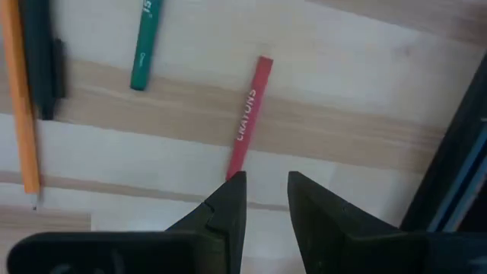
If a person described the loose red crayon as being to the left of the black pen at (42, 62) here, did they get it right? no
To push the loose red crayon away from the black pen at (42, 62), which side of the loose red crayon does my hand go on, left or right, from the camera's view? left
In photo terms, if a rope tied to the green pen at (144, 46) is pulled leftwards, does the green pen at (144, 46) move away from the centre or toward the centre? away from the centre
